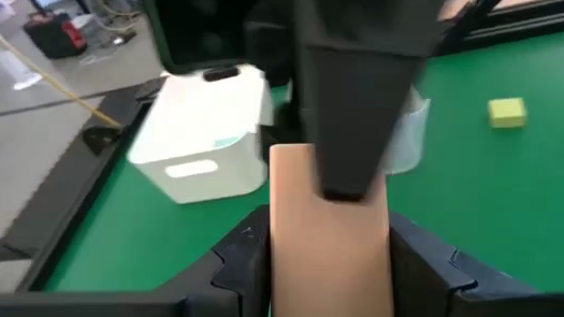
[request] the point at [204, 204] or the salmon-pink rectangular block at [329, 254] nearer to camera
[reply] The salmon-pink rectangular block at [329, 254] is closer to the camera.
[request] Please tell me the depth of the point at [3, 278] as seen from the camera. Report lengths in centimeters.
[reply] It's roughly 173 cm from the lens.
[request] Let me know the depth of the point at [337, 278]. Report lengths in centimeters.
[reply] 9 cm or so.
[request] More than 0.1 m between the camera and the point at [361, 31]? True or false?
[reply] False
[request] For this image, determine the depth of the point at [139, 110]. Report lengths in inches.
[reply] It's about 24 in away.
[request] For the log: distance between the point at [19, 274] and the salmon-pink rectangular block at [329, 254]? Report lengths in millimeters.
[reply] approx 2155 mm
